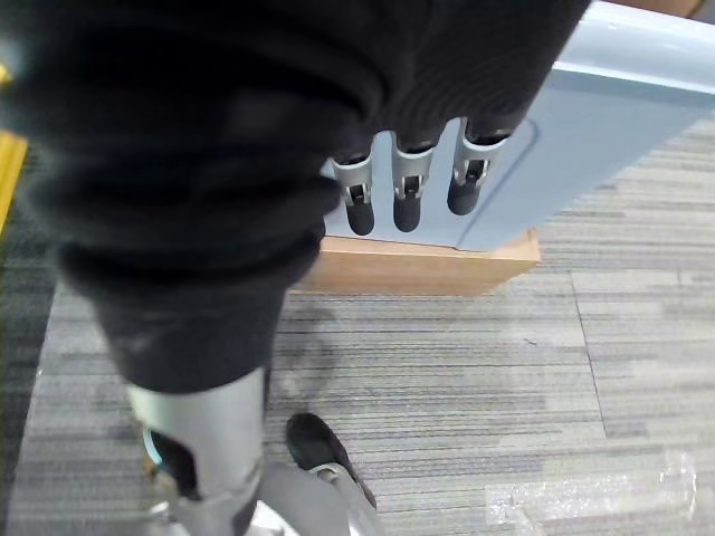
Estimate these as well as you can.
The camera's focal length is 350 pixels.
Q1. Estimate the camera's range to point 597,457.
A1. 27.0 in

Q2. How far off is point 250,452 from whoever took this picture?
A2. 4.5 in

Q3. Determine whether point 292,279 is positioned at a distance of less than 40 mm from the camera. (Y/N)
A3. N

